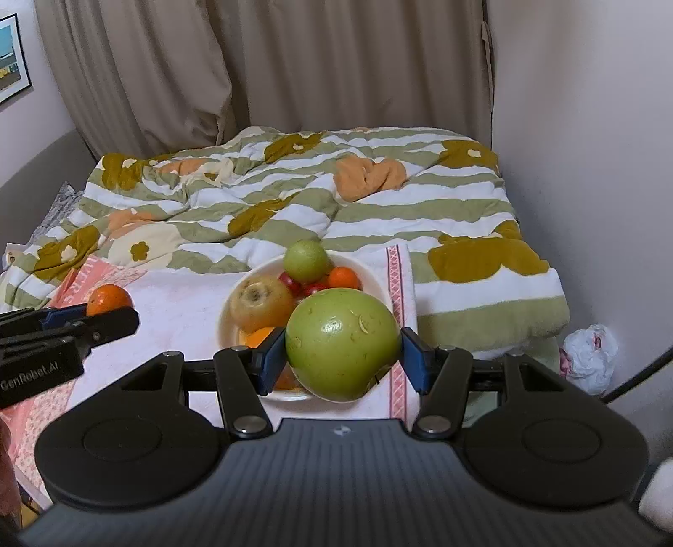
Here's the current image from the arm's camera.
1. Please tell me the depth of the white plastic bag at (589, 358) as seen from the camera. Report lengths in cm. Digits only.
48.9
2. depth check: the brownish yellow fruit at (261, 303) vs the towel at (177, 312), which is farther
towel
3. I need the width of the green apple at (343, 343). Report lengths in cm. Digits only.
4.4
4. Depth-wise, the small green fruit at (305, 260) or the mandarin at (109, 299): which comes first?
mandarin
